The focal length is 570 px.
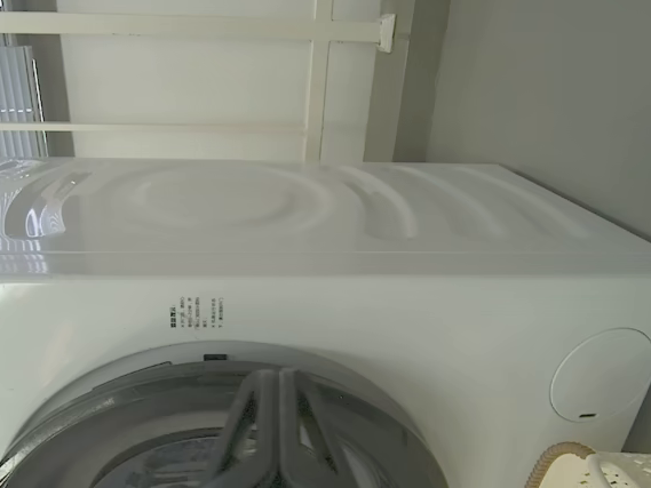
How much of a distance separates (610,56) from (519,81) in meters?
0.196

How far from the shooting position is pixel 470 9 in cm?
104.1

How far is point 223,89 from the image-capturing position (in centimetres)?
114.3

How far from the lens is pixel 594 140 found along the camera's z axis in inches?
28.13

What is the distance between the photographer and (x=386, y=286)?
0.449 m

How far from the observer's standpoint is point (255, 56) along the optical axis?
3.732 ft

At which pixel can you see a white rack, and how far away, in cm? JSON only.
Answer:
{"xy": [317, 22], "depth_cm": 110.3}

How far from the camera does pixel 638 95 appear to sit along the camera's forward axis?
2.101 feet

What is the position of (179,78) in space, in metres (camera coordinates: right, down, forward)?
(-0.292, -0.326, 1.119)

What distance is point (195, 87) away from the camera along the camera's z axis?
1.130 meters

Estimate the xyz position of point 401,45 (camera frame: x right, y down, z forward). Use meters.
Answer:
(0.141, -0.382, 1.154)

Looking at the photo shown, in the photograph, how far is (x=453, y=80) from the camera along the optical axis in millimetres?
1105
